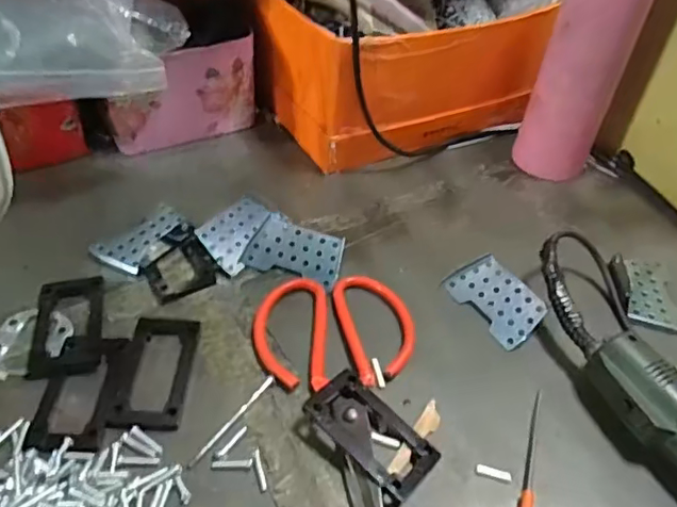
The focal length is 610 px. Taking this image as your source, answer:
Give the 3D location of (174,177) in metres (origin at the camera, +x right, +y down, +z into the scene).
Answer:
(-0.142, -0.066, 0.529)

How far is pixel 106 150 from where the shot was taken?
0.549 meters

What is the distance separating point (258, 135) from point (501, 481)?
1.225 feet

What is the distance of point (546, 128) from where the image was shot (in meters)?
0.548

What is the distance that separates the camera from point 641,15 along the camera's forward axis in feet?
1.541

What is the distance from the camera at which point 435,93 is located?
551mm

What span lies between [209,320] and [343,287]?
0.317 feet

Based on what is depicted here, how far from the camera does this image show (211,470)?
340 millimetres

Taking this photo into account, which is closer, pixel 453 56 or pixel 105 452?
pixel 105 452

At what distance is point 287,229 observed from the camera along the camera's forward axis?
470 mm

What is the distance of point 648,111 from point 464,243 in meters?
0.215

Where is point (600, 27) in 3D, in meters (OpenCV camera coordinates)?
(0.204, -0.176, 0.477)

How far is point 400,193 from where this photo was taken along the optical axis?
535 mm

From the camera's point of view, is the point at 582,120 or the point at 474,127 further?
the point at 474,127

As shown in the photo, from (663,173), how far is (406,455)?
1.227ft

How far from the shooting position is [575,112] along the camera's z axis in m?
0.529

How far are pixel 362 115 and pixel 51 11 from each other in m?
0.241

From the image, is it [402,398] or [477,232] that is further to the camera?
[477,232]

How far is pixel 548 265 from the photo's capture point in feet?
1.402

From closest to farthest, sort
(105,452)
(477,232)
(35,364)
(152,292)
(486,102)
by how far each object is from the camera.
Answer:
(105,452), (35,364), (152,292), (477,232), (486,102)

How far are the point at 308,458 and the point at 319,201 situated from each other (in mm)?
231

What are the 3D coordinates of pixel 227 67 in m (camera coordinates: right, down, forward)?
(-0.098, -0.163, 0.538)

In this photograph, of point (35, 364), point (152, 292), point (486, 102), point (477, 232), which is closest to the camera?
point (35, 364)
